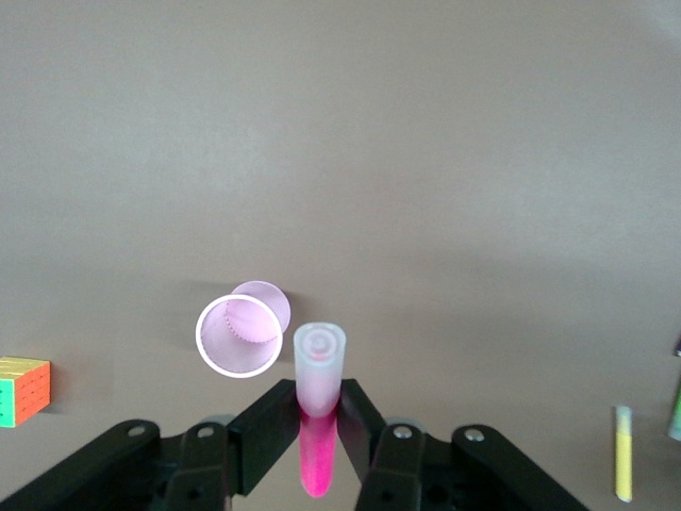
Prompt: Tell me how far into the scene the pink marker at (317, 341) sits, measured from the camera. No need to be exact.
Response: 124 mm

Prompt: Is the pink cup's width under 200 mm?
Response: Yes

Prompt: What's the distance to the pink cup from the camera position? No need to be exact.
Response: 522 mm

